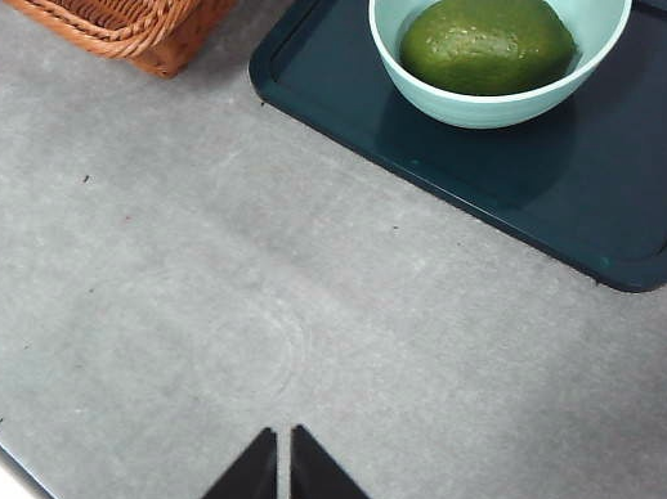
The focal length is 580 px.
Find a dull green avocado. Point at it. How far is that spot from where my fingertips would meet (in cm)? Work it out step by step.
Where the fingertips would meet: pixel (285, 446), depth ≈ 12.3 cm
Dull green avocado: pixel (486, 48), depth ≈ 28.2 cm
Ahead = object depth - fingertip depth = 28.2 - 12.3 = 15.9 cm
Right of the fingertips ≈ 9.8 cm
Down from the fingertips ≈ -15.5 cm
Distance = √(ahead² + right² + down²) = √(15.9² + 9.8² + (-15.5)²) = 24.3 cm
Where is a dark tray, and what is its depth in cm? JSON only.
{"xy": [581, 180], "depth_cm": 30.2}
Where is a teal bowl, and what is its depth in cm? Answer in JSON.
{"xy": [595, 22], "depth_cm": 28.4}
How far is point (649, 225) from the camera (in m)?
0.288
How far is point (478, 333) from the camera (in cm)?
29.2
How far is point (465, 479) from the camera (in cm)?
27.3
